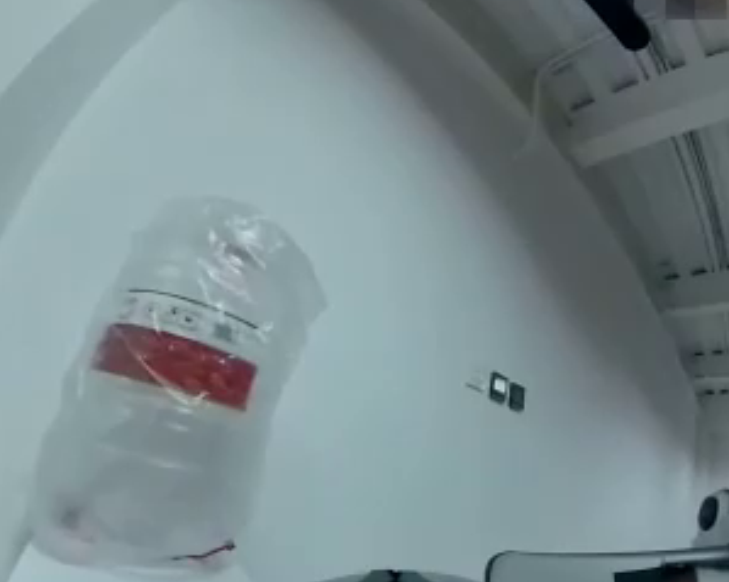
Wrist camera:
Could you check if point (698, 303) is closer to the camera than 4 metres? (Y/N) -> Y
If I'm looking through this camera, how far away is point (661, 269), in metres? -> 2.589
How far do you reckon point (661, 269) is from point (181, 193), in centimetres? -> 334.1
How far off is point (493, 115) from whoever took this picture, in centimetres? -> 155.8
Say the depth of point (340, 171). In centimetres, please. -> 96.7
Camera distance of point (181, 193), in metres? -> 0.706
